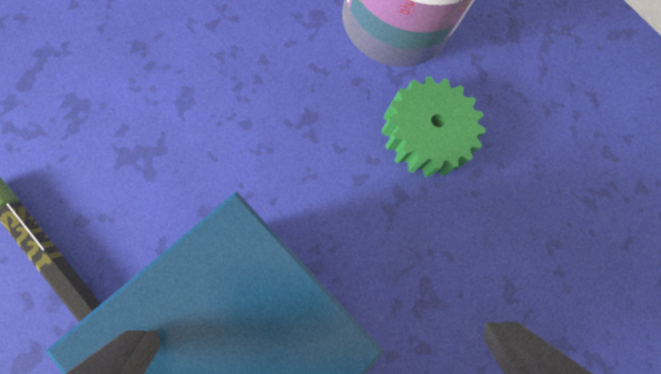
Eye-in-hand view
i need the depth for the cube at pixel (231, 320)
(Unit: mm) 102 mm
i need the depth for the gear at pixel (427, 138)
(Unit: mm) 174 mm
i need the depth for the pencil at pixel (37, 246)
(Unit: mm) 148 mm
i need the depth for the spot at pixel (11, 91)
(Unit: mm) 171 mm
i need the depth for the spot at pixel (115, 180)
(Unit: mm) 166 mm
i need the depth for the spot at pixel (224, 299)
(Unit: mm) 103 mm
